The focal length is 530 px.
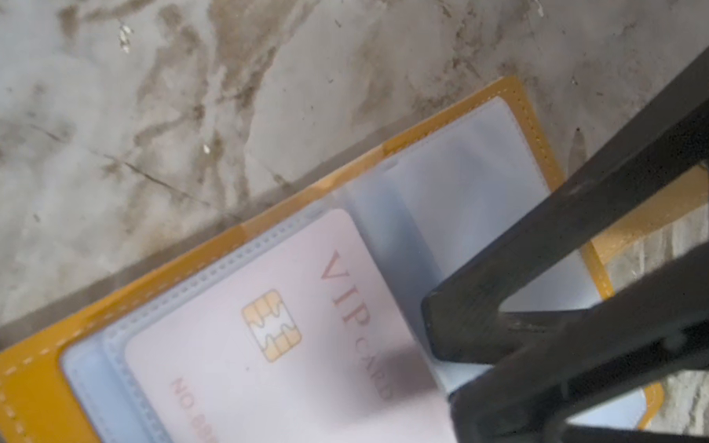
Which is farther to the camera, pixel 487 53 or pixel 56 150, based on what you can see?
pixel 487 53

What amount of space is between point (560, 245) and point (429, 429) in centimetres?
4.3

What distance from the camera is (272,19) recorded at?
0.141 m

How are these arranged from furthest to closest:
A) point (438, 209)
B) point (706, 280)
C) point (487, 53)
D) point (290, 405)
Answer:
point (487, 53) → point (438, 209) → point (290, 405) → point (706, 280)

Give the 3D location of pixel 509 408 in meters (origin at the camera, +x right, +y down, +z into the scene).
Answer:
(0.024, 0.028, 0.086)

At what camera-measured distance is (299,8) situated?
14.7 cm

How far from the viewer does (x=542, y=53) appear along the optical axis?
0.201 metres

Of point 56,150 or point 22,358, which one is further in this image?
point 56,150

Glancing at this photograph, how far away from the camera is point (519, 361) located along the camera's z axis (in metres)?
0.085

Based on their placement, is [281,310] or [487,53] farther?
[487,53]

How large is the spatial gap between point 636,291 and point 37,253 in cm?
9.9

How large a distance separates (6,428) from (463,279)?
3.49 inches

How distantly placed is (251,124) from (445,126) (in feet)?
0.170

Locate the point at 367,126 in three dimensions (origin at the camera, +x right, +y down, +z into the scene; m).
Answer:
(0.002, -0.022, 0.147)

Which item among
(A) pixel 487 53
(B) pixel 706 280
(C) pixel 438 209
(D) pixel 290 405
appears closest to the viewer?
(B) pixel 706 280

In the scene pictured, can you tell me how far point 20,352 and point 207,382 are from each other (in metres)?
0.032

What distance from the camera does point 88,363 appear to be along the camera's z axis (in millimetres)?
82

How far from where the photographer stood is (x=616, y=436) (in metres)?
0.089

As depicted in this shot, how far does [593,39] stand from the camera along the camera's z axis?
0.220 m

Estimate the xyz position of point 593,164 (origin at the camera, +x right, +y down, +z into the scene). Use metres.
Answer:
(0.044, -0.009, 0.114)

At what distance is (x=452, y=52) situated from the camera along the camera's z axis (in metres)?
0.175

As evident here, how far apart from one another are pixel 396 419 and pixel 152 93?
0.275 ft

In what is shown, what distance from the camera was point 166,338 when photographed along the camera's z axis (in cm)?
8.9
